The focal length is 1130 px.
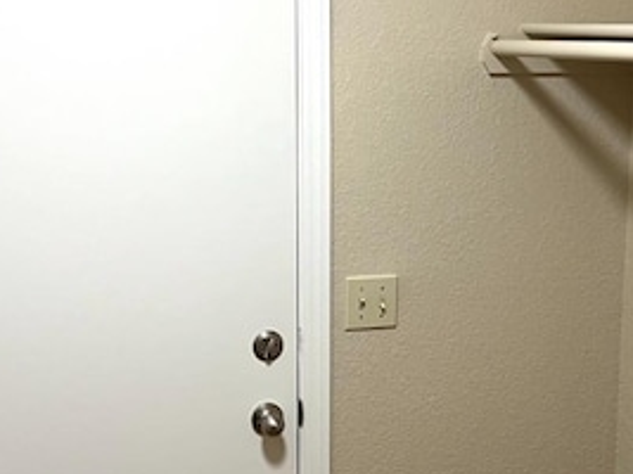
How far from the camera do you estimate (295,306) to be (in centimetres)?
221

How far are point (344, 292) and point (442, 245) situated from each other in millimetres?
223

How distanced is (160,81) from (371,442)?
84cm

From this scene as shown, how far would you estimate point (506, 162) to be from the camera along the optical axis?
7.50 feet

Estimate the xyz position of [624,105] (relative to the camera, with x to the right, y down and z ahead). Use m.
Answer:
(0.65, -0.28, 2.35)

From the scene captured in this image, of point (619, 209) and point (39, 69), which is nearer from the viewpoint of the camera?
point (39, 69)

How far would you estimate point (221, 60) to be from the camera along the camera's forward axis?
2085 mm

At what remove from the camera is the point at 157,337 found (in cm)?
214

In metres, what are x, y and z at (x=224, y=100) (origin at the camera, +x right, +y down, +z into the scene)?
(-0.17, -0.25, 2.10)

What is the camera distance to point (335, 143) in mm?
2173

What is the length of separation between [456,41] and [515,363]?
2.27 feet

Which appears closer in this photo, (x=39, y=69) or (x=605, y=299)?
(x=39, y=69)

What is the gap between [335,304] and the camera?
2233 millimetres

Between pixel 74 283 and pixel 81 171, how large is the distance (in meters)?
0.20

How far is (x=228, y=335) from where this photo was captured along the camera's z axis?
2.18m

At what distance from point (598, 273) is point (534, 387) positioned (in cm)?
28

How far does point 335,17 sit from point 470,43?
0.28 m

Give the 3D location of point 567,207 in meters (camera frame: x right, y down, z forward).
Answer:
(0.53, -0.06, 2.34)

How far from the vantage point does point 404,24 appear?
7.16ft

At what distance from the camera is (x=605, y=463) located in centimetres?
249
